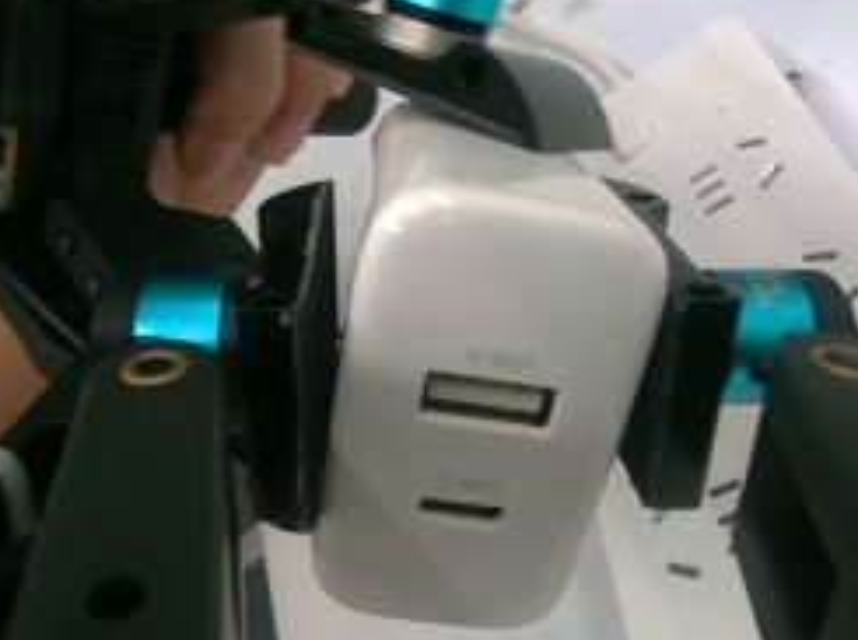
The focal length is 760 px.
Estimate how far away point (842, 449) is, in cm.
6.4
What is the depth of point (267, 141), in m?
0.188
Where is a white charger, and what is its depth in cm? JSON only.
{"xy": [513, 274], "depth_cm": 8.2}
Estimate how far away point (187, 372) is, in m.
0.076
